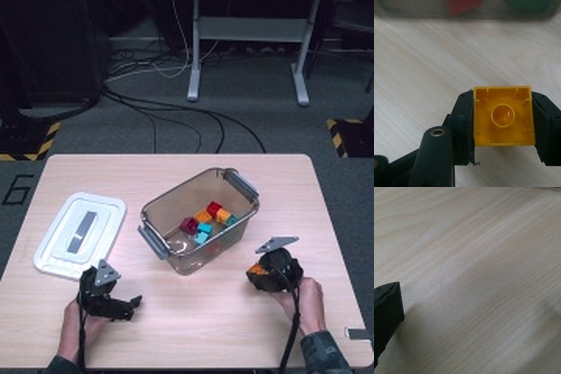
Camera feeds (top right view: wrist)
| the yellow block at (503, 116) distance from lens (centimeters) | 8.5 |
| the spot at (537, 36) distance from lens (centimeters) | 15.4 |
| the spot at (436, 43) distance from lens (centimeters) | 16.2 |
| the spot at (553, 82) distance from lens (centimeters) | 13.9 |
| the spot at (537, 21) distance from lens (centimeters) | 15.9 |
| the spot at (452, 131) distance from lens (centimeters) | 7.2 |
